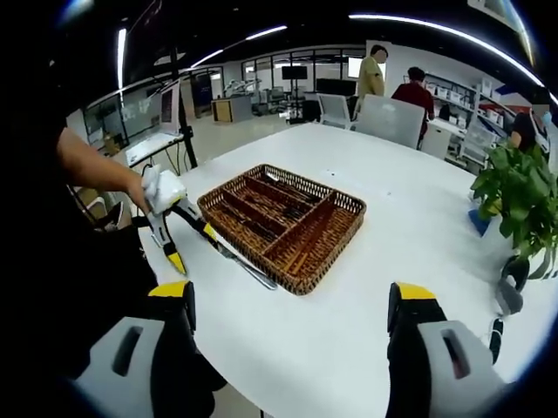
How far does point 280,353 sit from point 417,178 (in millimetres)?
706

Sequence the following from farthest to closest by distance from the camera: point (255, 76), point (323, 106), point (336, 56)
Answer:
point (255, 76) → point (336, 56) → point (323, 106)

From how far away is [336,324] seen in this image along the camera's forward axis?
245 mm

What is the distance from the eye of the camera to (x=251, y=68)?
208.28 inches

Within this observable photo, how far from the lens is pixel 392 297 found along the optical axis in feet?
0.299

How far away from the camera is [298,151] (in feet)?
2.568

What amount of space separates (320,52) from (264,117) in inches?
120.78

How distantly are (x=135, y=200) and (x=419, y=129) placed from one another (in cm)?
128.3

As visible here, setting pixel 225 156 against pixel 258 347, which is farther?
pixel 225 156

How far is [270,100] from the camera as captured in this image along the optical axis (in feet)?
16.865

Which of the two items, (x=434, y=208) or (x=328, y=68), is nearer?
(x=434, y=208)

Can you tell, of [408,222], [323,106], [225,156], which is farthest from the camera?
[323,106]

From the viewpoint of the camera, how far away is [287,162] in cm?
69.7

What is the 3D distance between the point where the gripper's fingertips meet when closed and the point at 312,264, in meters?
0.219

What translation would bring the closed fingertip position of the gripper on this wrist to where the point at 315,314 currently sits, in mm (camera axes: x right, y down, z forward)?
(32, 128, 135)

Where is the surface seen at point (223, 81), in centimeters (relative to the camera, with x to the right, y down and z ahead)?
(-234.7, -443.3, 527.2)

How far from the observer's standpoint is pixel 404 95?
145.5cm

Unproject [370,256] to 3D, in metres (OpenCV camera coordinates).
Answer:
(0.168, 0.109, 0.344)

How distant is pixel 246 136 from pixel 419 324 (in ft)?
12.786

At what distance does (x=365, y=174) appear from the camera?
60.4 cm

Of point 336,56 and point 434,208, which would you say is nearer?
point 434,208

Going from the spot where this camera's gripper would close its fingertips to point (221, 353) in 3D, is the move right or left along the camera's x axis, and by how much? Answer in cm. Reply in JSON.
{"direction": "left", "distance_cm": 11.7}

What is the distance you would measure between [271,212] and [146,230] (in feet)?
1.270

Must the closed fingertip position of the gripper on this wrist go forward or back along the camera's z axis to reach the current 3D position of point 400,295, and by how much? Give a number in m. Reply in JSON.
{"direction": "back", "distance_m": 0.046}

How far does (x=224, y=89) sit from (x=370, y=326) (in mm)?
6606

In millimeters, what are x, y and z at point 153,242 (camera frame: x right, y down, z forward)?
(-360, 103, 388)

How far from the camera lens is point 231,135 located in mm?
3698
